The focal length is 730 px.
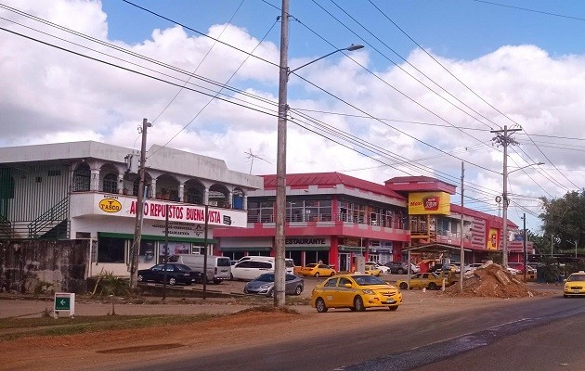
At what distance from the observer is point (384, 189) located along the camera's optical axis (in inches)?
3147

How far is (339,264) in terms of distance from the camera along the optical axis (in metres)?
71.8

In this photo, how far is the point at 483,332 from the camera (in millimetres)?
19031

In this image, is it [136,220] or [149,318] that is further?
[136,220]

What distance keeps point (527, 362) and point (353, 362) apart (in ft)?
10.5

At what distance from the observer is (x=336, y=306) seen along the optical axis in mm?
28453

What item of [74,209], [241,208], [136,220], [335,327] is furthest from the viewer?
[241,208]

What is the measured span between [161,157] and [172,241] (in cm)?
683

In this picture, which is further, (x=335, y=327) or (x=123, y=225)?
(x=123, y=225)

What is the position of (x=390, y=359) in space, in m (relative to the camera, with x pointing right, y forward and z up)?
(1.85, 13.82, -3.28)

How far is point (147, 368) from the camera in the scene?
13336 millimetres

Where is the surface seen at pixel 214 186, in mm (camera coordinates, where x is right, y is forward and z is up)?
(-6163, 57562, -109)

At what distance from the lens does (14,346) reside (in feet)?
54.8

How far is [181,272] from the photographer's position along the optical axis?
148 ft

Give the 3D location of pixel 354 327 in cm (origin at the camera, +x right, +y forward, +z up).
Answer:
(177, 2102, -409)

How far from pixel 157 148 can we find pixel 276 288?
1021 inches

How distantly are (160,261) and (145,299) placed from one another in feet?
55.6

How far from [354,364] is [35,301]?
24635 millimetres

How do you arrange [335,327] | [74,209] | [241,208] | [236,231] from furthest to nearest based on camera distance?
[236,231], [241,208], [74,209], [335,327]

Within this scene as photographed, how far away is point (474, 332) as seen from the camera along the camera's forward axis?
1906cm

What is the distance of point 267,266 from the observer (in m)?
51.0

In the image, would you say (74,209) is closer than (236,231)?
Yes

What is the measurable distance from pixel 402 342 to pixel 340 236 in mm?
54072
